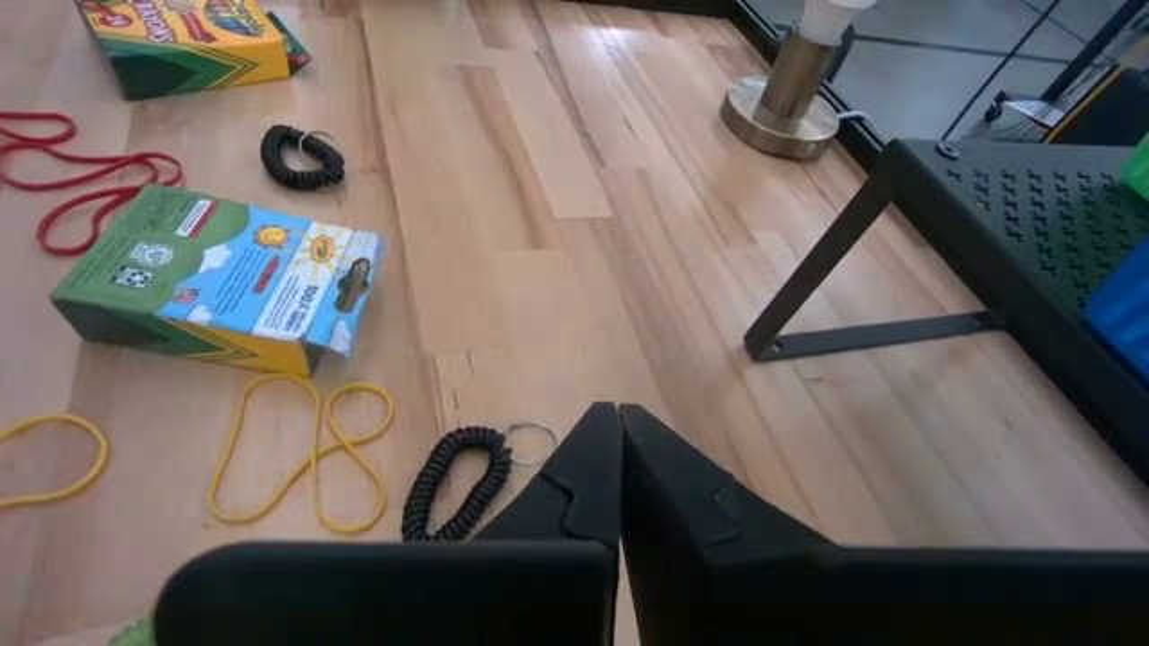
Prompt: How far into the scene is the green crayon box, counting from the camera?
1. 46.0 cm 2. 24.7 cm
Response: 2

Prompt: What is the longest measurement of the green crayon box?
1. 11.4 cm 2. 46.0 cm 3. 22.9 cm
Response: 1

